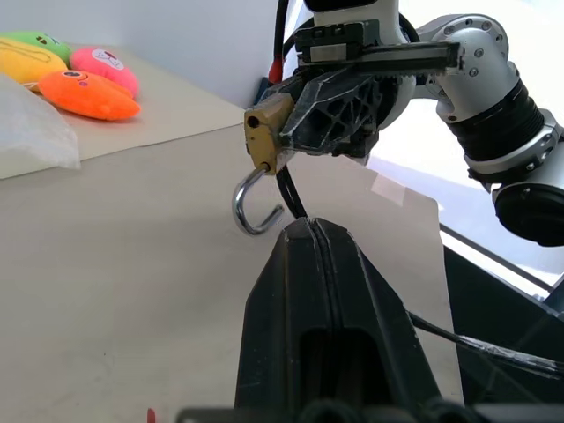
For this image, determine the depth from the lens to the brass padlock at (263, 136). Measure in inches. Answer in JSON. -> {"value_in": 4.8}
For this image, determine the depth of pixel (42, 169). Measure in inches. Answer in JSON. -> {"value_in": 12.1}
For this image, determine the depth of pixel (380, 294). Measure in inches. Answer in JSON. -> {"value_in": 2.6}
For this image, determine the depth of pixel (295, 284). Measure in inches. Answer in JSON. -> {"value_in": 2.6}
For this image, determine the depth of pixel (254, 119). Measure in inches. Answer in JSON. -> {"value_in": 4.9}
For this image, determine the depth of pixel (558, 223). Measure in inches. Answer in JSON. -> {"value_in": 10.6}
